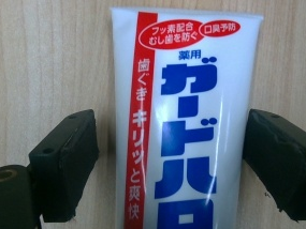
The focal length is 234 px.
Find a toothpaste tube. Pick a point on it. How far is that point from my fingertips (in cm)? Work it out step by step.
Where the fingertips would meet: at (175, 132), depth ~ 11.2 cm
Toothpaste tube: at (185, 134), depth ~ 8.7 cm
Ahead = object depth - fingertip depth = 8.7 - 11.2 = -2.5 cm
Right of the fingertips ~ 0.1 cm
Down from the fingertips ~ 0.0 cm
Total distance = sqrt(ahead**2 + right**2 + down**2) = sqrt((-2.5)**2 + 0.1**2 + 0.0**2) = 2.5 cm
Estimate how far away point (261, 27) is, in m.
0.105
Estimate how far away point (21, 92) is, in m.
0.104
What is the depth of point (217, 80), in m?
0.087
